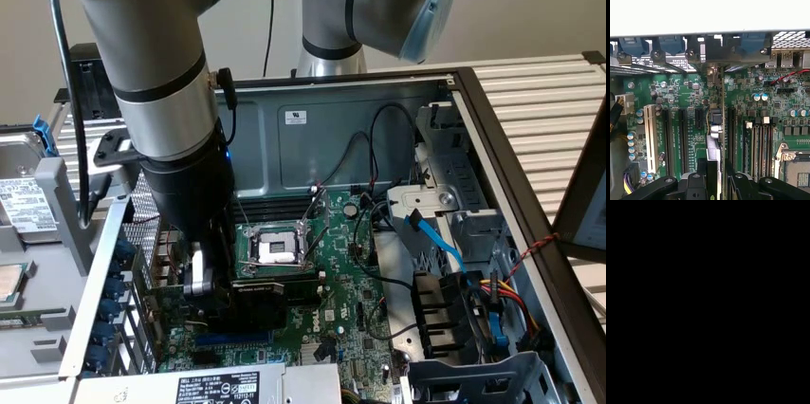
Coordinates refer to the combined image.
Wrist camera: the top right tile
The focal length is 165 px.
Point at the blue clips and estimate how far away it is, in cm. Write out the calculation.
Pixel: (670, 43)
Opposite edges: (660, 46), (684, 44)
Span in pixels = √((684 − 660)² + (46 − 44)²) = 24 px
Physical span ≈ 1.2 cm
Depth = focal length × physical span ÷ span in pixels = 165 × 1.2 ÷ 24 = 8.2 cm
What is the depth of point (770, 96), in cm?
20.4
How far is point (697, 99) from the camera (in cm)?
20.7
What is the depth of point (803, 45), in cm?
15.0
